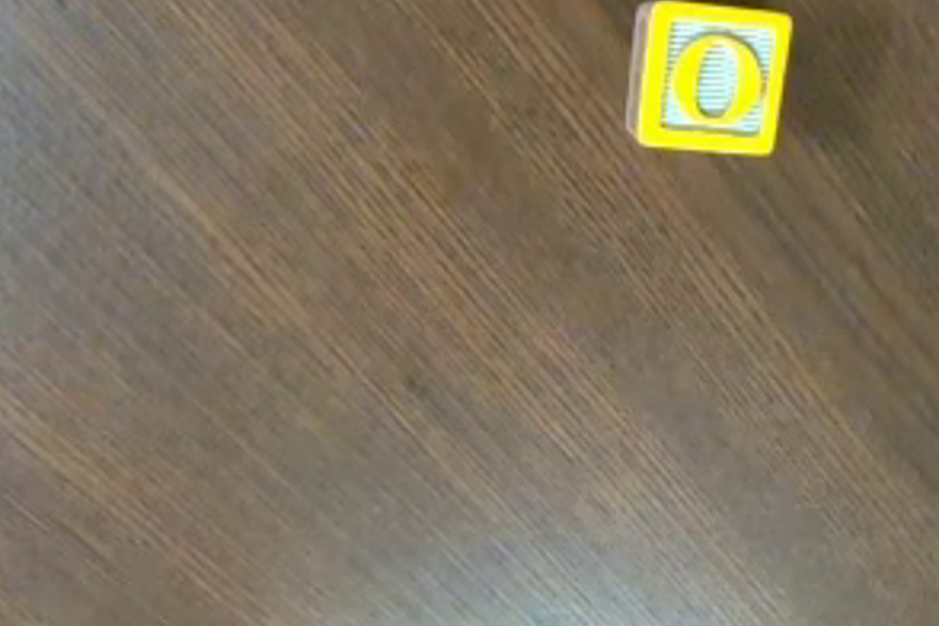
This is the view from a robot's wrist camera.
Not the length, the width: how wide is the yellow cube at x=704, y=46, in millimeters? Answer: About 32 millimeters
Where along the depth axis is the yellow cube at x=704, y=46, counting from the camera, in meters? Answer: About 0.218 meters
